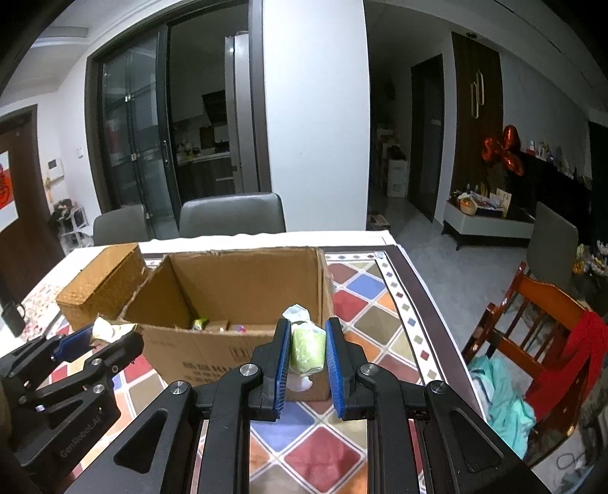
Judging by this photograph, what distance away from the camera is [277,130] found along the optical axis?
1.167m

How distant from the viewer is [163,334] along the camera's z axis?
0.620 ft

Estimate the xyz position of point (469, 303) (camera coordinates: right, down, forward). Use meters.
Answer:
(1.152, 0.296, 1.362)

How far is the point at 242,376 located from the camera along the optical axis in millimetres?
69

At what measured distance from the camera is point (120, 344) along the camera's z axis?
10.4cm

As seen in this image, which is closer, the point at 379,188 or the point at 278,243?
the point at 278,243

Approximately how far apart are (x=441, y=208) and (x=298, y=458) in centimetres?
266.8

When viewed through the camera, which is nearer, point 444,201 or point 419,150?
point 444,201

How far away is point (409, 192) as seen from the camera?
3.179m

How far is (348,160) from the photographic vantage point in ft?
4.135

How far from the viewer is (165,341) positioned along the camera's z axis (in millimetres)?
195

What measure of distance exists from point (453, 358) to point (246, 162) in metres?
1.544

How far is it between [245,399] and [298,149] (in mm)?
1352

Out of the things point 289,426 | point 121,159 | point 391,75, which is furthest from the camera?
point 391,75

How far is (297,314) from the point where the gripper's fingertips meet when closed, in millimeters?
11

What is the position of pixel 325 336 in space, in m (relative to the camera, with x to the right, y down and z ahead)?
(0.009, 0.037, 0.112)

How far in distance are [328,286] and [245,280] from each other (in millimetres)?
146

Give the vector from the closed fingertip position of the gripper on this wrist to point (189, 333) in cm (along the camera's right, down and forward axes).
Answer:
(-10.7, 2.8, 5.6)

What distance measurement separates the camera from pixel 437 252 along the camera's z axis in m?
1.939

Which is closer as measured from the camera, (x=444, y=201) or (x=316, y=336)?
(x=316, y=336)

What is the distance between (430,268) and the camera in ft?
5.716

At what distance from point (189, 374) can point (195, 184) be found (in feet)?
11.797

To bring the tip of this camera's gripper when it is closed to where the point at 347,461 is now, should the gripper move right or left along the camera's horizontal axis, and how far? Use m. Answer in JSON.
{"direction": "right", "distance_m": 0.045}

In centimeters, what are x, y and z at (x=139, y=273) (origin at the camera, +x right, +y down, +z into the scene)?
(-42.9, 2.9, 48.8)

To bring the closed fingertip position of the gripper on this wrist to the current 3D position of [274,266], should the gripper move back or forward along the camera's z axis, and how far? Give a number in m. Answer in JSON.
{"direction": "forward", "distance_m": 0.188}

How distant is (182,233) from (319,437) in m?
0.734

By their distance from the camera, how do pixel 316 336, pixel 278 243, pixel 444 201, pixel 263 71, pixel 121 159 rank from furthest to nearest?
pixel 444 201
pixel 121 159
pixel 263 71
pixel 278 243
pixel 316 336
